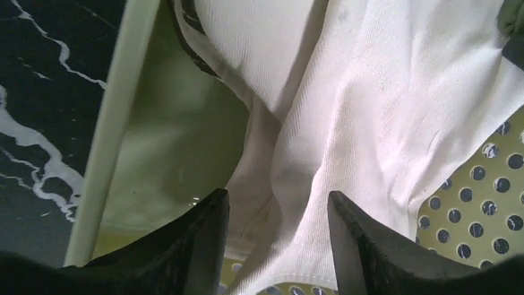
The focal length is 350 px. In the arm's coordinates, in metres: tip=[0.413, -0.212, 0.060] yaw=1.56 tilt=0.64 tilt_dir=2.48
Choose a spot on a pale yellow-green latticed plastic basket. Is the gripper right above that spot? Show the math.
Pale yellow-green latticed plastic basket: at (158, 159)
Spot straight below the gripper: (278, 197)
Error right in the image ≈ -0.044 m
Error up in the image ≈ 0.007 m
Image right, in the arm's axes = (cos(yaw), sin(yaw)) = (cos(1.56), sin(1.56)) = (0.011, 1.000)
Image up, in the arm's axes = (-sin(yaw), cos(yaw)) = (-1.000, 0.011)
Move = error right × image right + error up × image up = -0.044 × (0.011, 1.000) + 0.007 × (-1.000, 0.011) = (-0.007, -0.044) m
Target = tip + move = (0.413, -0.212) + (-0.007, -0.044) = (0.406, -0.256) m
Length of the move = √((-0.007)² + (-0.044)²) = 0.045 m
Lined up (within 0.02 m)? 0.045 ≥ 0.02, so no
